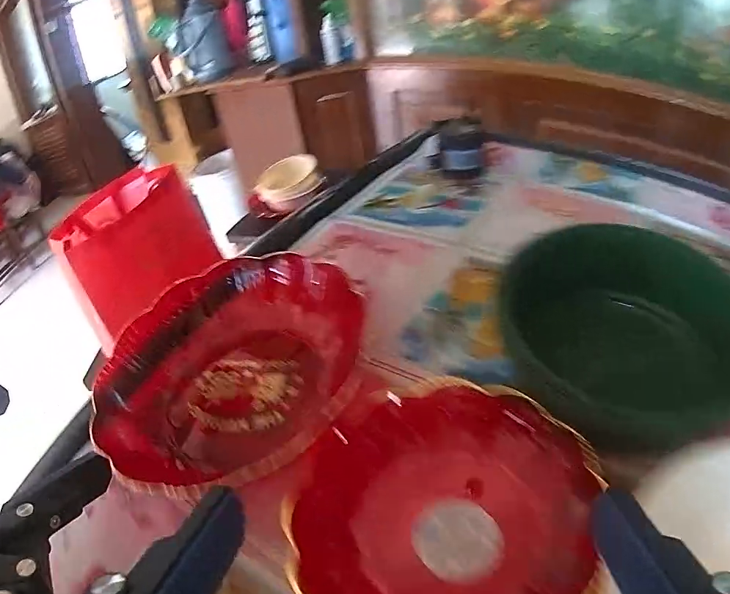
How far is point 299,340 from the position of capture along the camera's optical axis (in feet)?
1.054

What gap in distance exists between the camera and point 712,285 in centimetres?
24.7

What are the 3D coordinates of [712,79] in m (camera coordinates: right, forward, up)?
(0.823, 0.786, 0.590)

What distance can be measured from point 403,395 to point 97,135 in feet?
12.534

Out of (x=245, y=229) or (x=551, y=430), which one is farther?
(x=245, y=229)

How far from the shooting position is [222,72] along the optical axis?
1.544 m

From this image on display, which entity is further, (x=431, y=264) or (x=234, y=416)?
(x=431, y=264)

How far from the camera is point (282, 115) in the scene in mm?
1404

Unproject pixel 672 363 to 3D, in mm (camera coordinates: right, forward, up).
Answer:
(206, 252, -39)

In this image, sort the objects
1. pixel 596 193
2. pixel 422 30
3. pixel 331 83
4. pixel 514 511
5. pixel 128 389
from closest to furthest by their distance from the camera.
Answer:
pixel 514 511, pixel 128 389, pixel 596 193, pixel 422 30, pixel 331 83

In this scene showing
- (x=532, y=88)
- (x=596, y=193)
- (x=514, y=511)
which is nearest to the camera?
(x=514, y=511)

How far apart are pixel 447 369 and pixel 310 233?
0.736 ft

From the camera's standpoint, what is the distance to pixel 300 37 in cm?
134.2

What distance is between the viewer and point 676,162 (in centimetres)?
93.6

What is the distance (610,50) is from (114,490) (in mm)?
1299

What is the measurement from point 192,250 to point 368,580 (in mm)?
596

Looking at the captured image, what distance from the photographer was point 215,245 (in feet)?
2.436

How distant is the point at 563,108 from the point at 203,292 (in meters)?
1.085

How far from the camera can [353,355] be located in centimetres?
28.5

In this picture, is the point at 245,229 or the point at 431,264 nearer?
the point at 431,264

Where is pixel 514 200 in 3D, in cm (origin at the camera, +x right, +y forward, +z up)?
(15.0, 44.1, 10.3)

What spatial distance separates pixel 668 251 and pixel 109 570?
435 mm

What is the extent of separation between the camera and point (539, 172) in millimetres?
481
